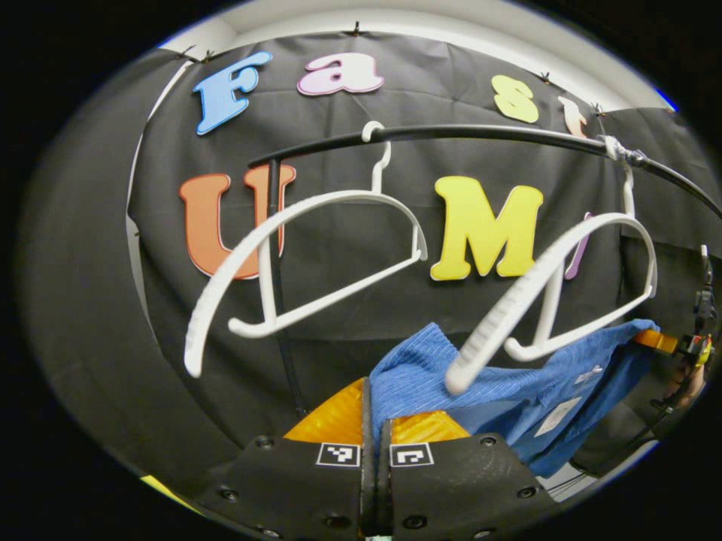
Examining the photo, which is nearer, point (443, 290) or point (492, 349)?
point (492, 349)

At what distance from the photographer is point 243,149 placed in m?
0.431

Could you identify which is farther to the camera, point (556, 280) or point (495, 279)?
point (495, 279)

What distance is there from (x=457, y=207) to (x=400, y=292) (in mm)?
257

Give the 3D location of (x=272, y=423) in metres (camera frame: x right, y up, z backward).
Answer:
(-0.335, -0.624, -0.661)

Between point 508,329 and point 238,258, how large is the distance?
0.384 ft

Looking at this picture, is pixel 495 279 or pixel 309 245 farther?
pixel 495 279

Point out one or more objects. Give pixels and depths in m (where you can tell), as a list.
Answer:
- rail (499, 135): 0.145 m
- blue garment (523, 391)
- white hangers (320, 255)

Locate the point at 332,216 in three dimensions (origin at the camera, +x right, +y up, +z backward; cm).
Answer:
(-5.9, 12.4, -47.0)

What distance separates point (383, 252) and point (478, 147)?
1.267ft

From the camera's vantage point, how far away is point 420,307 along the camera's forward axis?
0.553 meters

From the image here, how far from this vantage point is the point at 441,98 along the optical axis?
1.428ft

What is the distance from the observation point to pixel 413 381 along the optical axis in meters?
0.114

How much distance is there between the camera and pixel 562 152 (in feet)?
1.488

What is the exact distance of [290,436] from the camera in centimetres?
7.1

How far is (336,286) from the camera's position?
20.16 inches

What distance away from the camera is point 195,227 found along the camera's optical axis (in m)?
0.457

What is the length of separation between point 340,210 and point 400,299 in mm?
262
